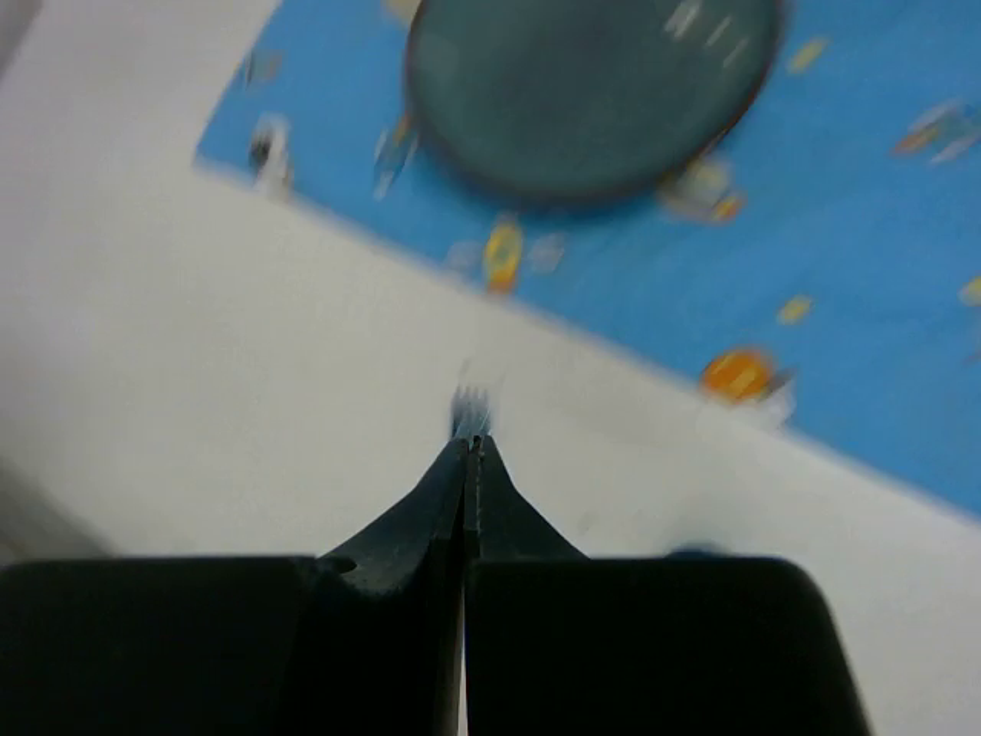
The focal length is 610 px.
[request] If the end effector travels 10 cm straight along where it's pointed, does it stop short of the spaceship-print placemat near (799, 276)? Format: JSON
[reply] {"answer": true}
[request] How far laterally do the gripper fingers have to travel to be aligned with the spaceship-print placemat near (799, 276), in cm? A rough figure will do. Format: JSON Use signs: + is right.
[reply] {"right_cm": 15}
